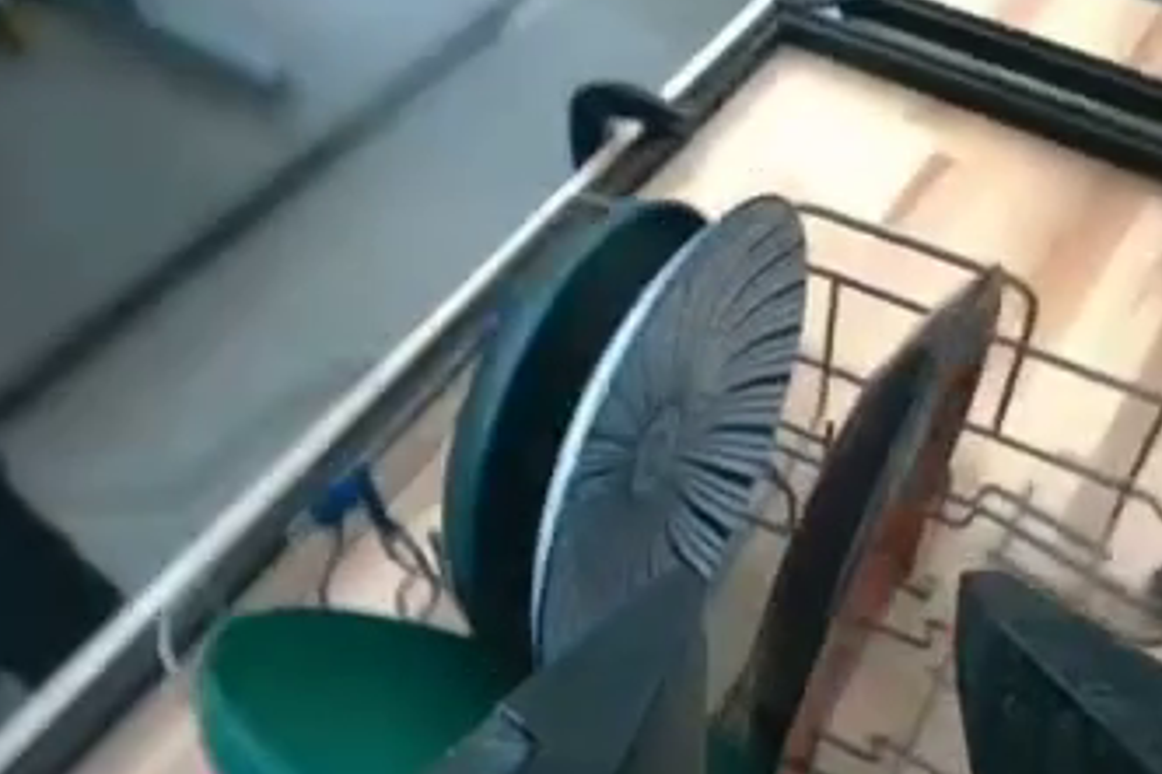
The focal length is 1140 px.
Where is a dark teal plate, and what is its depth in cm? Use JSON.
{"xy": [568, 313], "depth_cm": 37.7}
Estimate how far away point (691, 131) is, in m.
0.738
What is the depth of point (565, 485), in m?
0.363
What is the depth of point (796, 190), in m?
0.707
